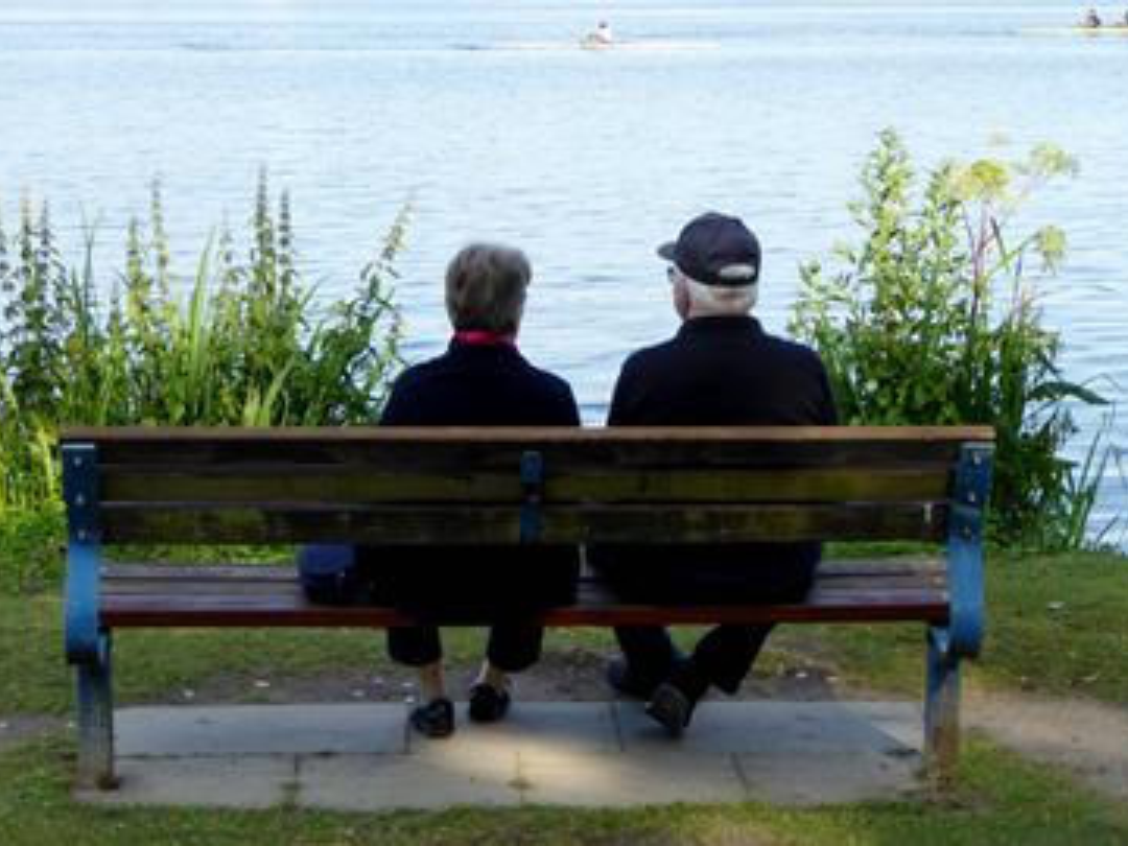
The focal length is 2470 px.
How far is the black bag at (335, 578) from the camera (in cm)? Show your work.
Opposite edges: (297, 575), (360, 575)
Real size ~ 14.6 cm
Size in the image = 360 - 297 = 63 px
Depth = focal length * real size / size in the image = 2470 * 14.6 / 63 = 572.4 cm
